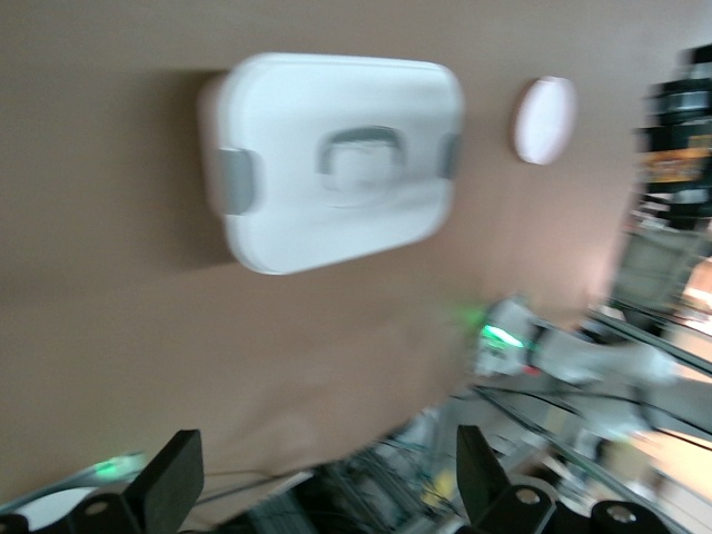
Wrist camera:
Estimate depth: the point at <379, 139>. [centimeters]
That's 53.0 centimeters.
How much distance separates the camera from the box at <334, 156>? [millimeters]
Maybe 502 millimeters.
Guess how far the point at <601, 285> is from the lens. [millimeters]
It's about 1591 millimeters away.
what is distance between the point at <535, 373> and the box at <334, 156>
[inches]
approx 35.2 inches
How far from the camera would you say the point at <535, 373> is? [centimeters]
Around 113.0 centimeters.
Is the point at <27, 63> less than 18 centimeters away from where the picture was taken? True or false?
false
